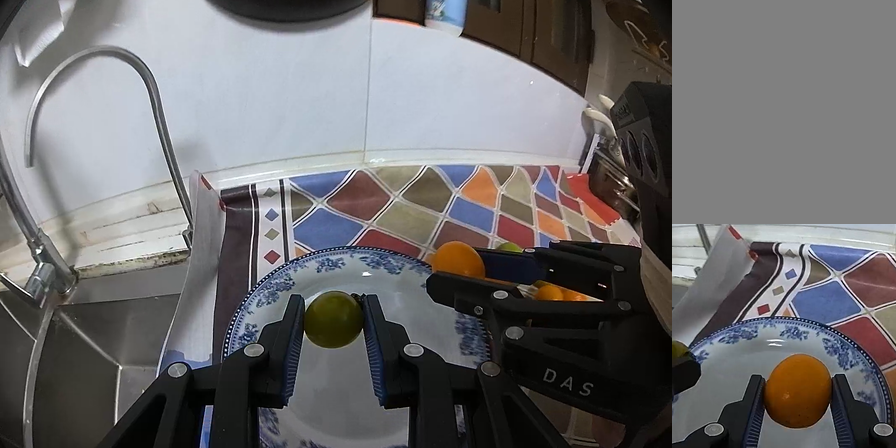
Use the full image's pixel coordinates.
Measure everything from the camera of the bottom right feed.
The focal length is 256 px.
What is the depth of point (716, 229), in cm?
40.1
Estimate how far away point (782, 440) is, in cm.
18.9
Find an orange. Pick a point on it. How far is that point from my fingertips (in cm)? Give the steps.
Where the fingertips would meet: pixel (799, 383), depth ≈ 12.9 cm
Orange: pixel (797, 390), depth ≈ 10.7 cm
Ahead = object depth − fingertip depth = 10.7 − 12.9 = -2.2 cm
Right of the fingertips ≈ -0.1 cm
Down from the fingertips ≈ -0.3 cm
Total distance = √(ahead² + right² + down²) = √((-2.2)² + (-0.1)² + (-0.3)²) = 2.2 cm
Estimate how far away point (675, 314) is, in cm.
27.6
